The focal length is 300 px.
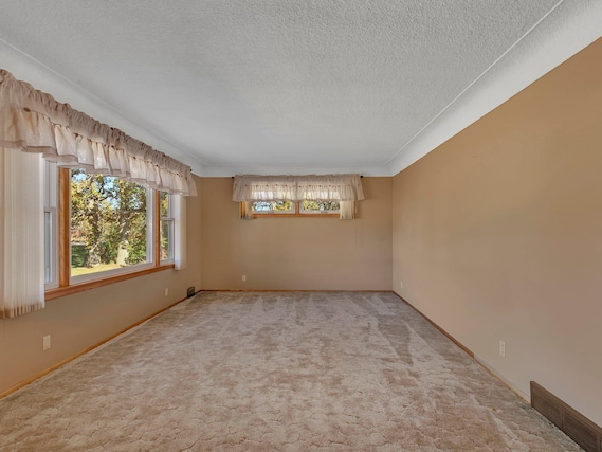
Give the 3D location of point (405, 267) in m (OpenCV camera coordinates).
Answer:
(1.74, 0.69, 4.90)

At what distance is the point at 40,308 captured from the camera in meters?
2.36

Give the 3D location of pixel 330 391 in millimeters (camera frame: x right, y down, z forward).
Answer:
(225, 1239, 2231)

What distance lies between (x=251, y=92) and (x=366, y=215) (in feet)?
11.8

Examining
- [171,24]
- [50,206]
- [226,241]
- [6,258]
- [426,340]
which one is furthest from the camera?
[226,241]

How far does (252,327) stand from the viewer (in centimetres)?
368

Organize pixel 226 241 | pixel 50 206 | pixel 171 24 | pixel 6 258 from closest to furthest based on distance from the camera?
1. pixel 171 24
2. pixel 6 258
3. pixel 50 206
4. pixel 226 241

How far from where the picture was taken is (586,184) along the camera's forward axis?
1590 mm

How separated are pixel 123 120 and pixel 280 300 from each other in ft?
11.0

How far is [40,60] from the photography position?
222cm

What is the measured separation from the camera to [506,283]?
7.57 ft

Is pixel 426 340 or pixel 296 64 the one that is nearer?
pixel 296 64

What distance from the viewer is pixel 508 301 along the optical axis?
7.48 ft

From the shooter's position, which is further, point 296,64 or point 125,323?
point 125,323

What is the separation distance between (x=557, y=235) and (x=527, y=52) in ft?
4.00

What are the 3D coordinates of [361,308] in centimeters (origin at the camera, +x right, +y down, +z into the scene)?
(92, 125, 449)

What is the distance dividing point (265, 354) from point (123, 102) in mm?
2780

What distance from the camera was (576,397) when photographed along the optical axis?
5.46 ft

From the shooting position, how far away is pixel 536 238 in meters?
1.98

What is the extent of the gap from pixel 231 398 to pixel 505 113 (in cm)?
299

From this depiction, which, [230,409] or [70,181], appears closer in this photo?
[230,409]

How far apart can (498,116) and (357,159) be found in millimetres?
2847

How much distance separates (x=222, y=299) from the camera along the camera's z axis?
16.8ft
